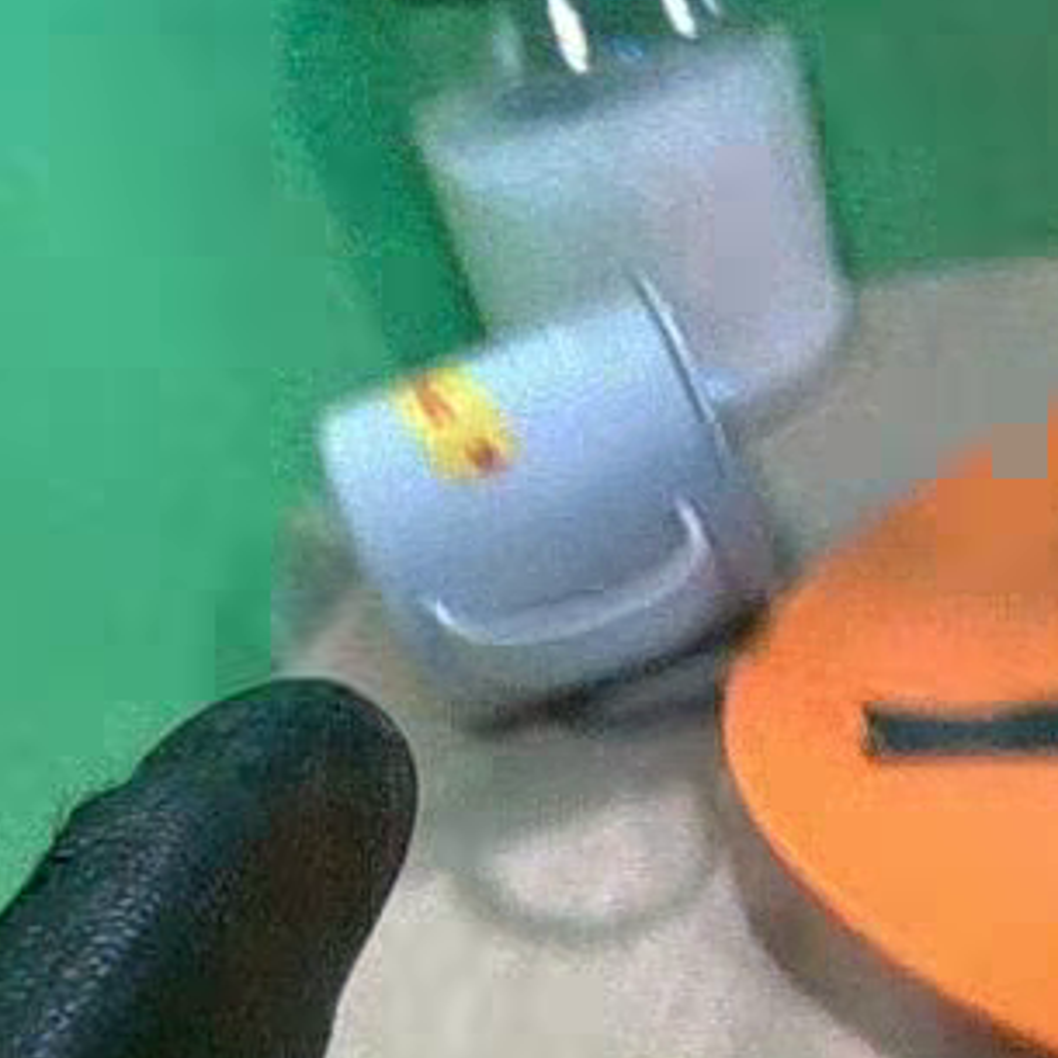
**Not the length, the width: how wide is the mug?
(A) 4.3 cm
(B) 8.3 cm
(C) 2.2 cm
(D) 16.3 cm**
(B) 8.3 cm

